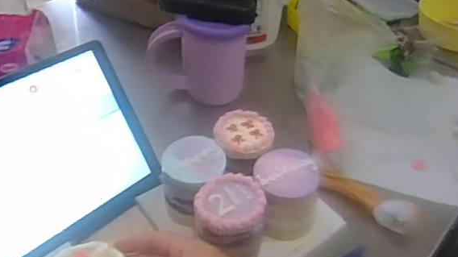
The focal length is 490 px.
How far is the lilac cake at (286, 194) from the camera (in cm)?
46.1
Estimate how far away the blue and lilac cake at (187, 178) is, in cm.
46.5
